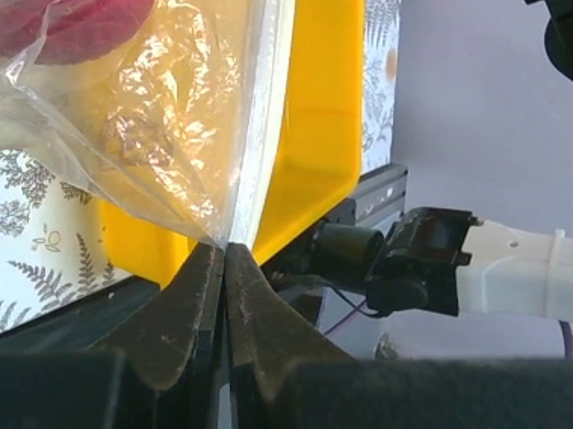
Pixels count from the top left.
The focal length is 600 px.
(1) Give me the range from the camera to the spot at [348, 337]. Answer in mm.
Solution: 726 mm
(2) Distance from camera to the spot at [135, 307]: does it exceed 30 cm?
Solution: yes
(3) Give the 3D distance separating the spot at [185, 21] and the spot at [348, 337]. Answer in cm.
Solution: 61.2 cm
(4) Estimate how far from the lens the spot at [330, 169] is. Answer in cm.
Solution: 48.7 cm
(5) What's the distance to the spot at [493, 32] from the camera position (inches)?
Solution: 28.4 in
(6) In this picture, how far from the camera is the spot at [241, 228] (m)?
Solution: 0.145 m
